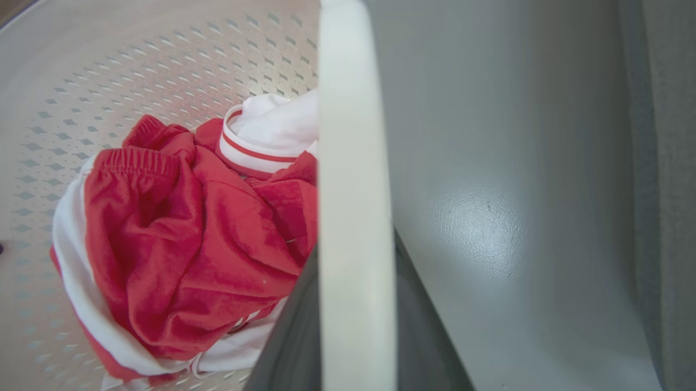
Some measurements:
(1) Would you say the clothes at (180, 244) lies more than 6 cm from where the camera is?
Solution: yes
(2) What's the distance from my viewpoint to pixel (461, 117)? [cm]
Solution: 17.0
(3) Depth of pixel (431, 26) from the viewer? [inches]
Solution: 7.2
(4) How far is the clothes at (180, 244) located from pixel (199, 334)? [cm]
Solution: 5.1
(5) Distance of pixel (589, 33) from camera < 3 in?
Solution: no
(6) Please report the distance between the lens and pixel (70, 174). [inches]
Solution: 7.5
